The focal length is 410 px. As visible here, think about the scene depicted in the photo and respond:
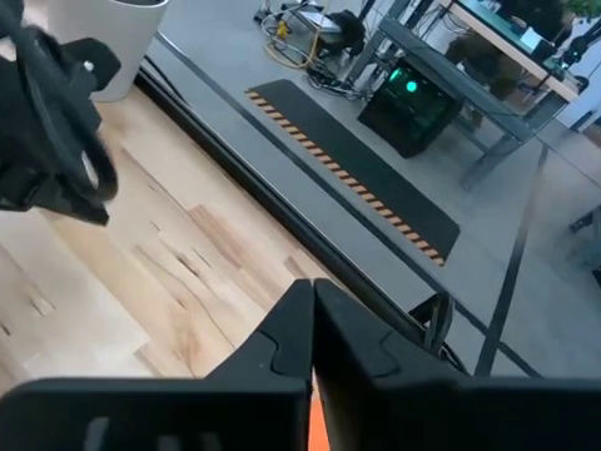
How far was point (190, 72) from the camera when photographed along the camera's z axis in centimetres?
225.1

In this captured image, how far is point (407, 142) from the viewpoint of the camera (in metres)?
2.791

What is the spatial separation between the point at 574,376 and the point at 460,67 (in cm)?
191.7

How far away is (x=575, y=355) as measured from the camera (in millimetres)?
2316

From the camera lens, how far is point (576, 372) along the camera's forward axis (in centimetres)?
220.7

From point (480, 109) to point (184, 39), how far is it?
1889mm

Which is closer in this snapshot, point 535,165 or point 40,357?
point 40,357

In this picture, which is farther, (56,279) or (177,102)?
(177,102)

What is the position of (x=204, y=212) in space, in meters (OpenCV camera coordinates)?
(-0.113, -0.016, 0.472)

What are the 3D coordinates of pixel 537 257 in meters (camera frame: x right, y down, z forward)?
(1.606, 0.217, 2.855)

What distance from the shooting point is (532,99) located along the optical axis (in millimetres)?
2688

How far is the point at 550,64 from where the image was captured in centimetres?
251.3

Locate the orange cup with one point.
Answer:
(314, 431)

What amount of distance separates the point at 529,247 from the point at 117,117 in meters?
3.006

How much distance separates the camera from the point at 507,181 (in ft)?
11.441

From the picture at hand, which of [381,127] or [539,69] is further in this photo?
[381,127]

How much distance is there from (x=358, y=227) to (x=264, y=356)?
2.034 metres

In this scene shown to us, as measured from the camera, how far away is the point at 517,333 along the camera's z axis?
2175 millimetres
